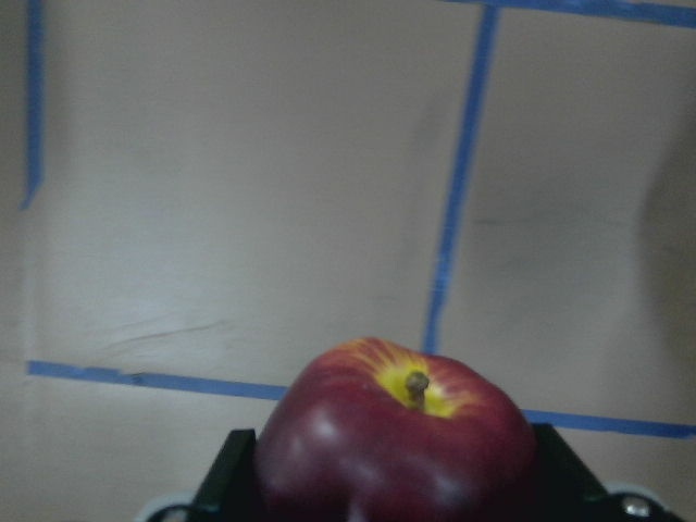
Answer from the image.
Find the real distance, not the image one, between the spot at pixel (537, 498) and the spot at pixel (363, 138). [mm]
204
What is the distance between the camera and the spot at pixel (380, 61) (mm)?
271
Please report the distance between the lens and the spot at pixel (108, 135). [mm]
283
So how far away from us is the spot at pixel (537, 498) in this picture (mm)?
126
dist the spot at pixel (380, 61) to the spot at pixel (57, 434) (mm)?
305
Compute the depth of the spot at pixel (168, 443) in camera coordinates. [mm]
325
